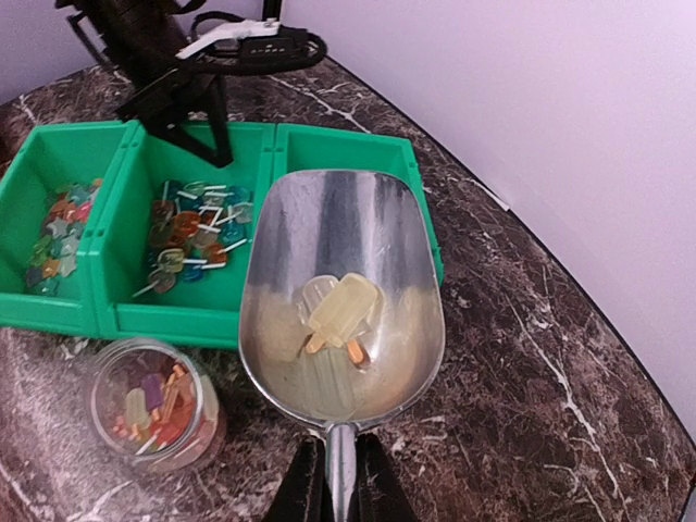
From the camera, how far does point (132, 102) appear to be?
22.1cm

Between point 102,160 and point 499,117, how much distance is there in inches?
18.82

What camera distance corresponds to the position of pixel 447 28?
1.438ft

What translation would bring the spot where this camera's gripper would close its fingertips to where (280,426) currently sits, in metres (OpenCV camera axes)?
(-0.047, 0.080, 0.182)

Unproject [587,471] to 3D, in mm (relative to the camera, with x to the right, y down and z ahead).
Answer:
(267, 224, 292)

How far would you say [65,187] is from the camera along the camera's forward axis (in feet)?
0.997

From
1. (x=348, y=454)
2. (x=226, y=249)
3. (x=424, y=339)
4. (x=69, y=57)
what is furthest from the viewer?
(x=69, y=57)

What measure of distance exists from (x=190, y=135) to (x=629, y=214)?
49.0cm

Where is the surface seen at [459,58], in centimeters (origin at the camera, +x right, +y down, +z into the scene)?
(17.0, -28.5, 45.1)

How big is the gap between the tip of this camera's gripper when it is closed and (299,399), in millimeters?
19

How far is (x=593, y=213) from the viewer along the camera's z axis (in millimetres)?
397

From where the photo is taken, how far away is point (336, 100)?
527 millimetres

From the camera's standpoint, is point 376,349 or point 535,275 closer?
point 376,349

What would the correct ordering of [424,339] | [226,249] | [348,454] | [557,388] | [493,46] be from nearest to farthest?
[348,454] < [424,339] < [226,249] < [557,388] < [493,46]

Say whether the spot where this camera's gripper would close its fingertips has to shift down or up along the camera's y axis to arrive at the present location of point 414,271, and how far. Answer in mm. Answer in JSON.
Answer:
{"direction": "up", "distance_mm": 49}

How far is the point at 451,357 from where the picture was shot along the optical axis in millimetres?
339

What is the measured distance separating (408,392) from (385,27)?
1.939ft

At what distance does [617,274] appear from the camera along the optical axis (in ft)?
1.308

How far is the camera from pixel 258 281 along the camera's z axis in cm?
11.3

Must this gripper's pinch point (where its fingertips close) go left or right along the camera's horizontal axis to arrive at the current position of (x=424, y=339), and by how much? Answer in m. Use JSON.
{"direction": "right", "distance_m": 0.025}

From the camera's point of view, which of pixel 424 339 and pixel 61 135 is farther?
pixel 61 135

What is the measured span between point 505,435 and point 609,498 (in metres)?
0.172

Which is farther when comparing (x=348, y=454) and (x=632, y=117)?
(x=632, y=117)

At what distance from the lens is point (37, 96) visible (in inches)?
16.77

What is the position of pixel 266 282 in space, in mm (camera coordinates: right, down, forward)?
(-22, 6, 116)

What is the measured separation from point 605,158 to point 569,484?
0.368 m
